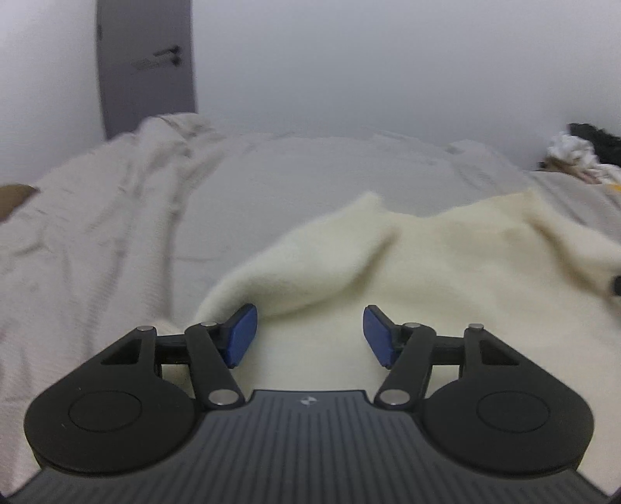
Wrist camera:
Question: How far would I have to move to get from the grey bedcover near (272, 175) to point (463, 57) in a straight line? [cm] Roughly is fine.
Answer: About 97 cm apart.

Question: How far off is point (156, 180) from point (185, 195)? [cm] Roughly is fine.
Answer: That's roughly 9 cm.

Question: Give me the range from the camera to the grey bedcover near (272, 175). [cm] Roughly is fine.
Answer: Its depth is about 52 cm.

Question: Distance, point (405, 129) to point (424, 102)? [cm] Roughly is fine.
Answer: ~14 cm

Question: Estimate the distance that separates point (441, 113) and point (94, 266). [cm] Roughly is fine.
Answer: 121 cm

Question: How far does point (94, 266) lie from the point of view of this shot? [cm] Roughly is fine.
Answer: I'd say 28 cm.

Question: Camera-to-point (185, 195) range? [cm] Roughly is fine.
Answer: Somewhere near 43 cm.

